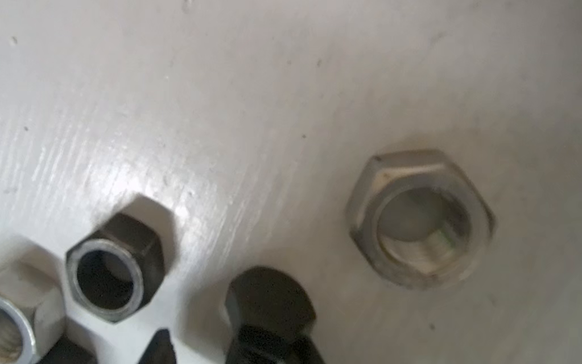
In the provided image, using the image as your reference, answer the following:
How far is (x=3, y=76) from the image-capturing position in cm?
8.4

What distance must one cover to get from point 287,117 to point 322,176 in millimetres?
15

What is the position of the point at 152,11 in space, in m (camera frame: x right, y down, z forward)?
(-0.031, -0.036, 0.078)

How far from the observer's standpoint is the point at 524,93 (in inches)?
3.28

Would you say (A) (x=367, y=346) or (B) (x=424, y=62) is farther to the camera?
(A) (x=367, y=346)

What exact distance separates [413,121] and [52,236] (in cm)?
9.6

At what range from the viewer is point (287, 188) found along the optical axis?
92 mm

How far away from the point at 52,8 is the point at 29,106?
0.95 inches

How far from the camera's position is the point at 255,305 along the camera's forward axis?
91 mm

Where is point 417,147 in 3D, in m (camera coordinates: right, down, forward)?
(0.026, -0.008, 0.088)

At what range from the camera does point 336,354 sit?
0.10 m

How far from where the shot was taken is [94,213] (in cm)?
9.6

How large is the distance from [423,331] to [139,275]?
0.223ft

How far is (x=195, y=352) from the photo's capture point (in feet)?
0.35

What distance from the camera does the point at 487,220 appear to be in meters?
0.08
